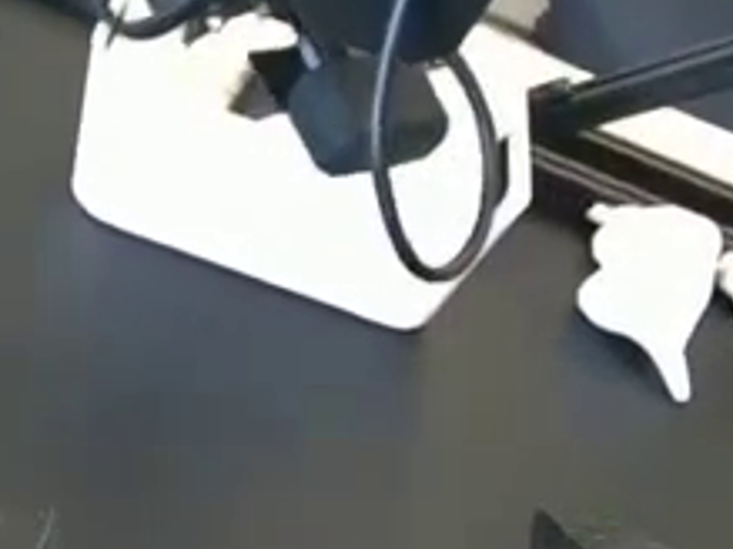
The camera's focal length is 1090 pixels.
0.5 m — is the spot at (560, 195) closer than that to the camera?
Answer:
No
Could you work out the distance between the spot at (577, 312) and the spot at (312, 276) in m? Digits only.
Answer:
0.161
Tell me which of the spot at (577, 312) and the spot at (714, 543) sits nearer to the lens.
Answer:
spot at (714, 543)
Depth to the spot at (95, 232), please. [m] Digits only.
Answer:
0.478
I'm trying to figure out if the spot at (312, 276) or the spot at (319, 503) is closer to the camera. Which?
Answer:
spot at (319, 503)
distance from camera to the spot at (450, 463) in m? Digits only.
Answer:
0.461
